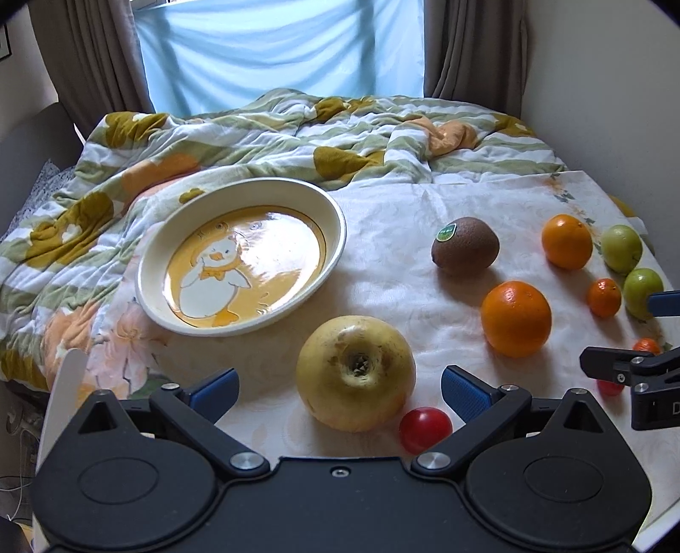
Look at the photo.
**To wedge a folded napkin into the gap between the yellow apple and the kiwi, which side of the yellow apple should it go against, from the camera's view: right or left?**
right

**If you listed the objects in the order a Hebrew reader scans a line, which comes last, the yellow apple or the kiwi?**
the yellow apple

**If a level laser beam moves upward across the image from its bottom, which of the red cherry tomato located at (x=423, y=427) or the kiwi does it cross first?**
the red cherry tomato

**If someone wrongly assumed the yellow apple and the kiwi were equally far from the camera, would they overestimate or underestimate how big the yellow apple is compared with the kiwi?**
overestimate

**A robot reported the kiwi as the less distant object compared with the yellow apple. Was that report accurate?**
no

